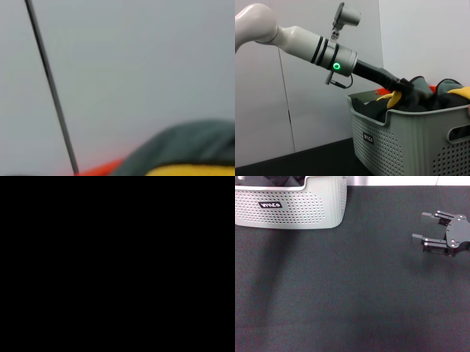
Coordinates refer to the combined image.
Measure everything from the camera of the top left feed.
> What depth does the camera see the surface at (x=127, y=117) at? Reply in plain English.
0.352 m or so.
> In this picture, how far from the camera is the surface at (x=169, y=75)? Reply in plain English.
Somewhere near 0.345 m.
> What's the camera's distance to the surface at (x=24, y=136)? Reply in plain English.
0.334 m from the camera.
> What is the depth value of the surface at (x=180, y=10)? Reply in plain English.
About 0.327 m.
